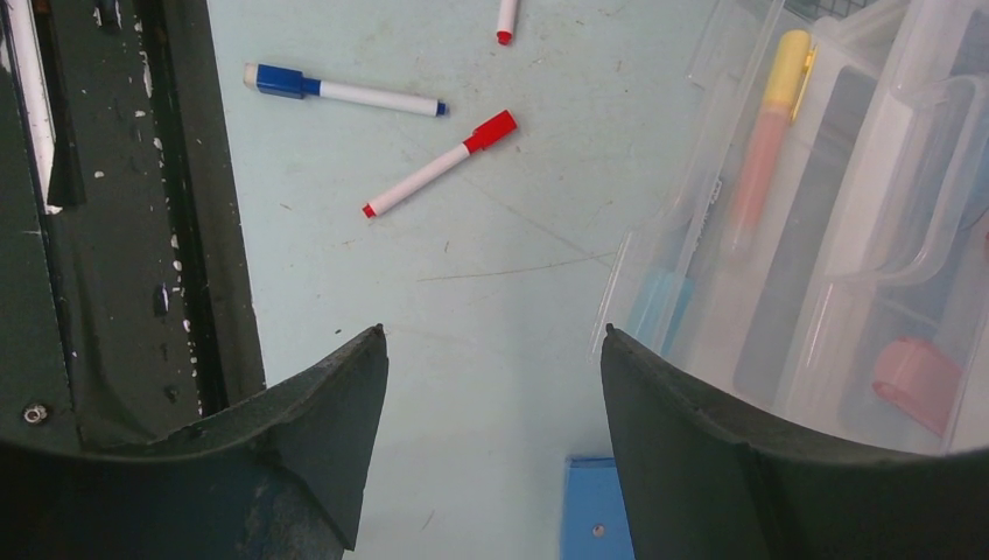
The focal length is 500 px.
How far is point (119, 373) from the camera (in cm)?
26.8
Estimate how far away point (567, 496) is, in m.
0.308
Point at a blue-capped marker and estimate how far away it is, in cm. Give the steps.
Location: (282, 82)
Endpoints: (244, 75), (447, 112)
Apparent span = sqrt((447 - 244)^2 + (112 - 75)^2) = 206 px
Actual span ≈ 11.3 cm
Distance from the camera = focal length * actual span / apparent span = 500 * 11.3 / 206 = 27.4 cm
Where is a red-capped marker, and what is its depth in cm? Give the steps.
Location: (499, 127)
Endpoints: (367, 215), (512, 118)
Apparent span = sqrt((512 - 367)^2 + (215 - 118)^2) = 174 px
Actual span ≈ 10.4 cm
Distance from the camera = focal length * actual span / apparent span = 500 * 10.4 / 174 = 29.9 cm
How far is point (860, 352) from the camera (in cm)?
20.1
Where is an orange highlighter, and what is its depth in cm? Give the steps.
Location: (794, 55)
Endpoints: (732, 260), (803, 31)
Apparent span = sqrt((803 - 732)^2 + (260 - 31)^2) = 240 px
Actual span ≈ 11.8 cm
Distance from the camera = focal length * actual span / apparent span = 500 * 11.8 / 240 = 24.6 cm
